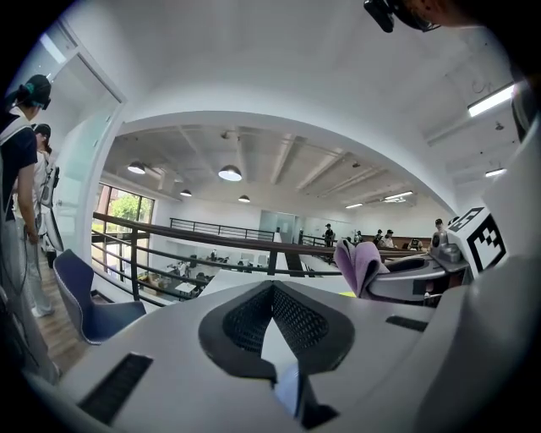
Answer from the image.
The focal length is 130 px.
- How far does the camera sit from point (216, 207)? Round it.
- 637 centimetres.
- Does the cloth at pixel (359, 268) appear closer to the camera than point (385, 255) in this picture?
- Yep.
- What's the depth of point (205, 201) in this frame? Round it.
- 628 centimetres.
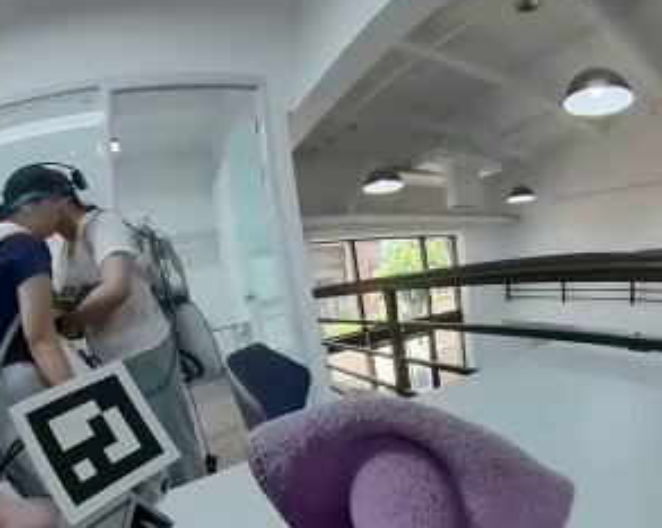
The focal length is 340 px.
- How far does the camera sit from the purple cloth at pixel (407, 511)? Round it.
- 8 centimetres.
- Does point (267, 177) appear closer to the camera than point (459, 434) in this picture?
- Nope.
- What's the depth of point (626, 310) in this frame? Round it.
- 472 centimetres.
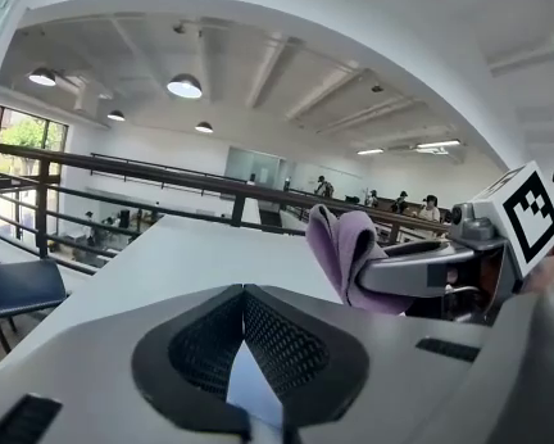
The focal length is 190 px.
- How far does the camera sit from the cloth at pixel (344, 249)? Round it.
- 17 centimetres.
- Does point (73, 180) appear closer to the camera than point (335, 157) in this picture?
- Yep.
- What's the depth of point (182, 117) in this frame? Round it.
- 528 centimetres.
